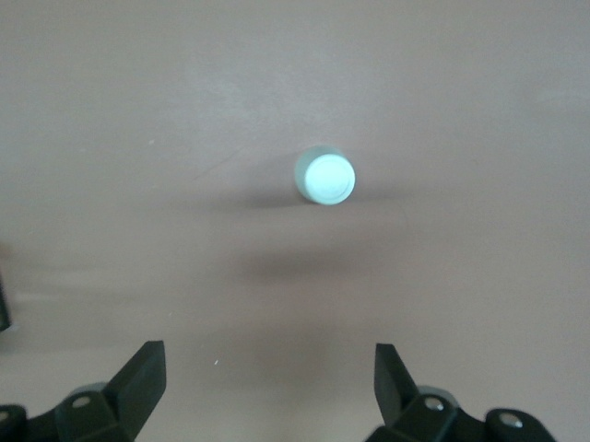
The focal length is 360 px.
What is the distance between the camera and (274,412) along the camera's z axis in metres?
0.554

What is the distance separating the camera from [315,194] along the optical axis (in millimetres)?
405

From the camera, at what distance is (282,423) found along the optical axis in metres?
0.559

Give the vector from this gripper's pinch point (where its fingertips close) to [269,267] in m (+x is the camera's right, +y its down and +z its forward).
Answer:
(-0.028, 0.004, 0.339)

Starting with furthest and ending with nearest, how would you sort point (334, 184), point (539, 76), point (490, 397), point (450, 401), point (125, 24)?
1. point (490, 397)
2. point (539, 76)
3. point (125, 24)
4. point (334, 184)
5. point (450, 401)

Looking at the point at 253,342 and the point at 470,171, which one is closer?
the point at 470,171

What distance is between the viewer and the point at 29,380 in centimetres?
52.3

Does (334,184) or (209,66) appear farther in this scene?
(209,66)

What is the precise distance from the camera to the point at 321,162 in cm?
39.8

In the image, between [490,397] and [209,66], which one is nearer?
[209,66]

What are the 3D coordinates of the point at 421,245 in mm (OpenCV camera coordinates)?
(177, 33, 507)

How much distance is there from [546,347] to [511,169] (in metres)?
0.291

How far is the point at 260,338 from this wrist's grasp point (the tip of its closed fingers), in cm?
38.1

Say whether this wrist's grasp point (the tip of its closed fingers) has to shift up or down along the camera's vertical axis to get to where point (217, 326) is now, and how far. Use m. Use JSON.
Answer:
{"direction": "down", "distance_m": 0.092}

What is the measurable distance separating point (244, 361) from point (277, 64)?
41.9 cm

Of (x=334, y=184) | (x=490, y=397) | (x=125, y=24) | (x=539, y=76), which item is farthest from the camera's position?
(x=490, y=397)

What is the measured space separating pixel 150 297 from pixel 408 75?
46.3 cm

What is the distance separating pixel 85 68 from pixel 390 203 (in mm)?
428

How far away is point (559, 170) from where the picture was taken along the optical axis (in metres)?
0.493

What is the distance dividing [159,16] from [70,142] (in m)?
0.196

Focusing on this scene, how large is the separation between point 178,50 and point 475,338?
1.913ft

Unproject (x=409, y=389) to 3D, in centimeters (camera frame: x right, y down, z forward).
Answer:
(3.6, 5.4, 11.5)

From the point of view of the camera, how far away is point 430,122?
1.545 ft

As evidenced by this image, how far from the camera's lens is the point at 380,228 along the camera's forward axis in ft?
1.636

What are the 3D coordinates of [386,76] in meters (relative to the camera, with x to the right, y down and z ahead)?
(0.115, -0.187, 0.457)

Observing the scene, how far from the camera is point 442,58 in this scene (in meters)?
0.455

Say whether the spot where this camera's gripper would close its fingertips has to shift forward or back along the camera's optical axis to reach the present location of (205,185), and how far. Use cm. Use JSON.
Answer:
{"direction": "forward", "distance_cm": 31.1}
